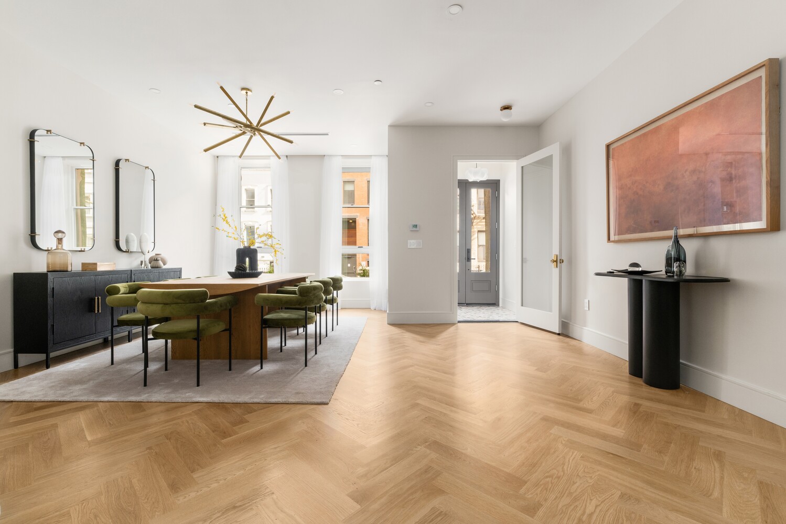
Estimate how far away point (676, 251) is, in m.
2.654
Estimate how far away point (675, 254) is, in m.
2.654
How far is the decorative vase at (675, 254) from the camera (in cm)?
271.4
